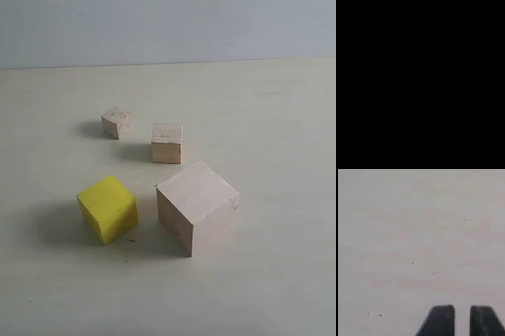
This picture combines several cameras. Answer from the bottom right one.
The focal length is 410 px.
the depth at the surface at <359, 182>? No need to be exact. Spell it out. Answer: four hundred ninety-four millimetres
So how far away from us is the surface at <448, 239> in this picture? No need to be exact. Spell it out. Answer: four hundred twenty-three millimetres
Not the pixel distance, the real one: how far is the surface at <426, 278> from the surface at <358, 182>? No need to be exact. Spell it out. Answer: one hundred seventy-eight millimetres
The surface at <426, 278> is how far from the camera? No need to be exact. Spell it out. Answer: three hundred seventy-six millimetres
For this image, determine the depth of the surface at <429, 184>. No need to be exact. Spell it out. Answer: five hundred five millimetres
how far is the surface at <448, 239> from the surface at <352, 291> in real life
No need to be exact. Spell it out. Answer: one hundred seventeen millimetres
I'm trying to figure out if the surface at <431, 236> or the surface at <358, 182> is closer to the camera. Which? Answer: the surface at <431, 236>
